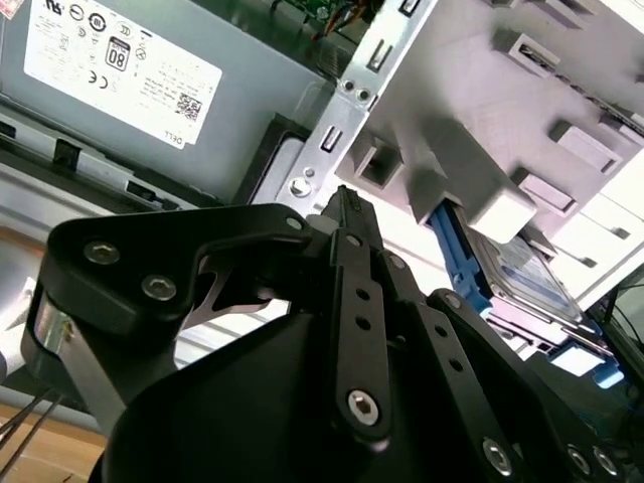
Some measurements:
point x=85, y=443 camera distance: 84 cm
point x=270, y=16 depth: 28 cm
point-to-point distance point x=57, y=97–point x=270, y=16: 17 cm
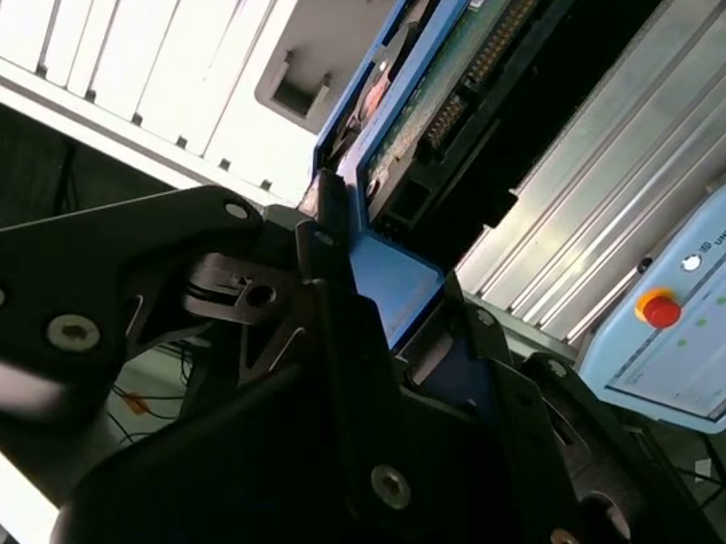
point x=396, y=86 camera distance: 16 cm
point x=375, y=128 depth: 16 cm
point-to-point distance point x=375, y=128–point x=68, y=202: 130 cm
